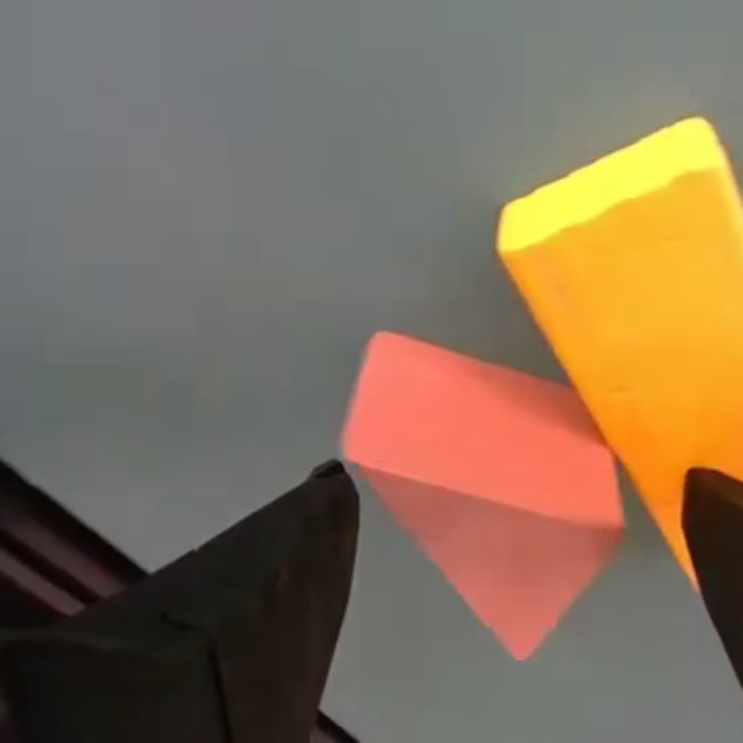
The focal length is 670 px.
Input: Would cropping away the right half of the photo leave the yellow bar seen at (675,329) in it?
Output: no
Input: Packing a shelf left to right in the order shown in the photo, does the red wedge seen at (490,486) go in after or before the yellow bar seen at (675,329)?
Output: before
